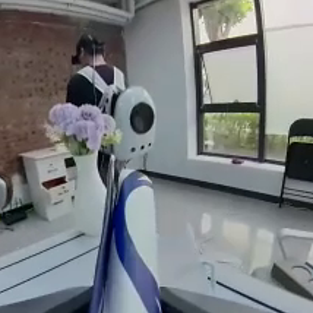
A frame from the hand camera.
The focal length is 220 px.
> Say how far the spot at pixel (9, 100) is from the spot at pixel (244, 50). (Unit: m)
Somewhere around 2.965 m.
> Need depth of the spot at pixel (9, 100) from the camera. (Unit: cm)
I'd estimate 231.2 cm.
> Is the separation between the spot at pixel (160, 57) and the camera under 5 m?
yes
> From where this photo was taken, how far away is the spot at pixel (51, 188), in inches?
Roughly 89.5 in.
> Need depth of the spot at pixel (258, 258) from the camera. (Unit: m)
1.570 m or so.
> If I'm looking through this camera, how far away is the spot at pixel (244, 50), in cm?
Looks like 268.6 cm.
